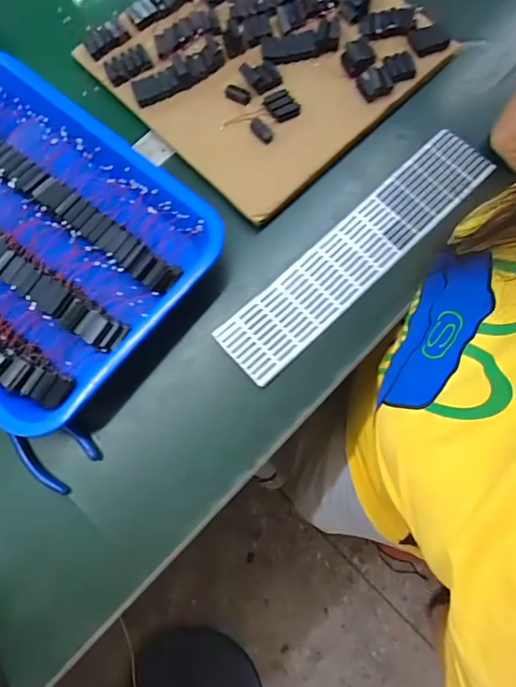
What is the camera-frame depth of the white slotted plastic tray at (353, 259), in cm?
44.5
